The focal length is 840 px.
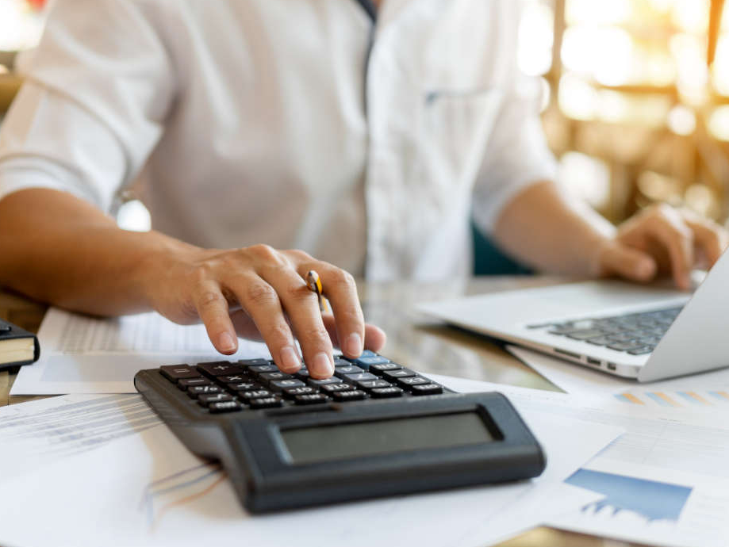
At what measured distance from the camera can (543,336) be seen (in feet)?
2.30

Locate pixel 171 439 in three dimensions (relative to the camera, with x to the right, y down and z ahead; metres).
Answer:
(-0.10, 0.08, 0.43)

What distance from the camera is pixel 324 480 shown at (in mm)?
355

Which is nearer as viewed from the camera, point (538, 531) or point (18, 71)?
point (538, 531)

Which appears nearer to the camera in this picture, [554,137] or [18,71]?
[18,71]

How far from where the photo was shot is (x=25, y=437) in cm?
44

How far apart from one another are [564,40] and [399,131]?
4.32 metres

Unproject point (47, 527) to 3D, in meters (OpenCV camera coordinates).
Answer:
(-0.13, 0.10, 0.34)

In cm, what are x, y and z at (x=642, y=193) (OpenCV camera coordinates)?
(159, -46, 484)

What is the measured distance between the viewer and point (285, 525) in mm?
344

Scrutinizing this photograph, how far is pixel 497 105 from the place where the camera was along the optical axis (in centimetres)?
136

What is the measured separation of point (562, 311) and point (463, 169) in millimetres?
525

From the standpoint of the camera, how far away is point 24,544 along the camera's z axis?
0.32 meters

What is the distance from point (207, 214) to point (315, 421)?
0.80 m

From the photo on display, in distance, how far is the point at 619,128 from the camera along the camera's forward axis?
485cm

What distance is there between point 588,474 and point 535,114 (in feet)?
3.59

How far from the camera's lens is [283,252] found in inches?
24.4

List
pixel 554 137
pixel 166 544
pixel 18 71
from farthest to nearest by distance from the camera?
pixel 554 137, pixel 18 71, pixel 166 544

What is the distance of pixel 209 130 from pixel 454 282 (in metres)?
0.36

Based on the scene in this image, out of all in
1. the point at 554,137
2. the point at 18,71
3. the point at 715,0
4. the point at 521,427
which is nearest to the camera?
the point at 521,427

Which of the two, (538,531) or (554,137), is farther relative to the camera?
(554,137)

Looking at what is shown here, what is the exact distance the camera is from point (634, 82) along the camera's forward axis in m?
4.82

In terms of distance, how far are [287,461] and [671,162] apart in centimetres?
453
